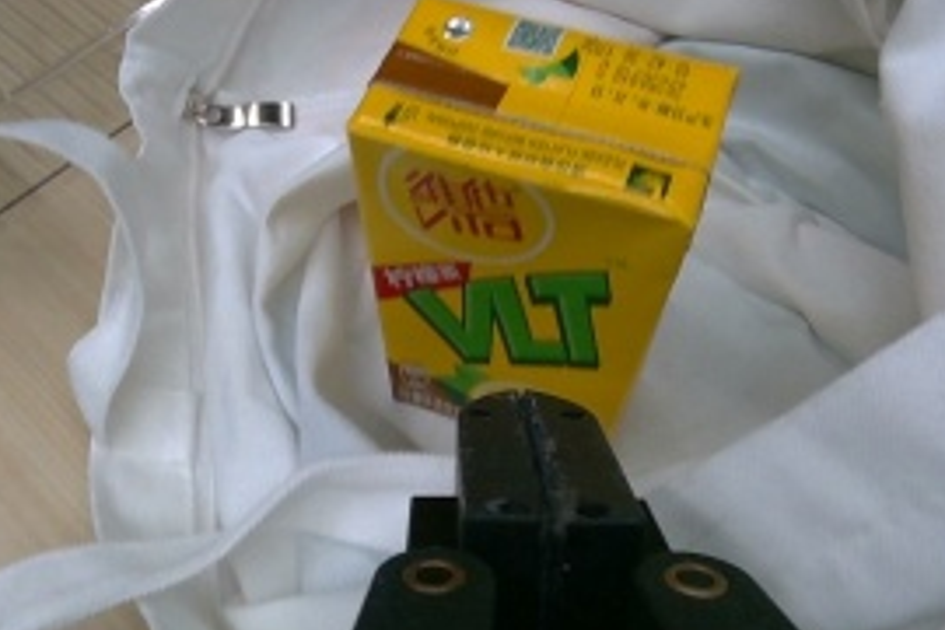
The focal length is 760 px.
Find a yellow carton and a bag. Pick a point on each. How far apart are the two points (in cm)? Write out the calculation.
Yellow carton: at (533, 131), depth: about 13.1 cm
Bag: at (901, 439), depth: about 11.9 cm
Gap across the image: about 7.7 cm
Depth gap = 13.1 - 11.9 = 1.2 cm
Total distance = sqrt(gap across the image^2 + depth gap^2) = sqrt(7.7^2 + 1.2^2) = 7.8 cm
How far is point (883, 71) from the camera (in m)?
0.167
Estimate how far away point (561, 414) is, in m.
0.106
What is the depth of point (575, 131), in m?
0.131
